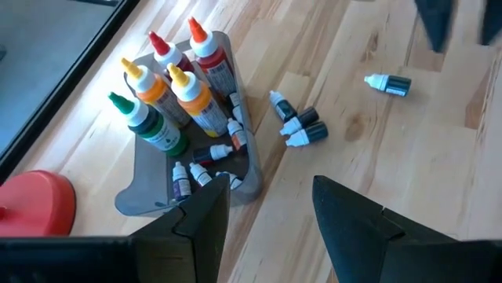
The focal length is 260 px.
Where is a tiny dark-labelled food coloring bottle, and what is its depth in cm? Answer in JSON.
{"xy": [394, 85], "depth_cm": 28.2}
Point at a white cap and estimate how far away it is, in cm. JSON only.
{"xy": [142, 85], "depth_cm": 27.0}
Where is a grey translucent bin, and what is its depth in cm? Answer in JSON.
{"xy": [152, 177], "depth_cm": 32.9}
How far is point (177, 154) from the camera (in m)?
0.322
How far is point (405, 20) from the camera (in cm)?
33.1
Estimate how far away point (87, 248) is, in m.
0.035
